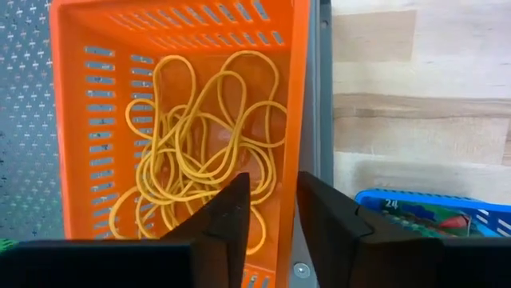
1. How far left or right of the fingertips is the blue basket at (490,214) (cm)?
right 16 centimeters
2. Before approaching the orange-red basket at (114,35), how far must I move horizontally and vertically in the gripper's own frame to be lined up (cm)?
left 10 centimeters; up 6 centimeters
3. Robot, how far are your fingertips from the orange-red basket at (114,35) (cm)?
14 centimeters
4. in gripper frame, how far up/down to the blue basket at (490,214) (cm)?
down 6 centimeters
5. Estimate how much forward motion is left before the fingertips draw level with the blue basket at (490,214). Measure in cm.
6 centimeters
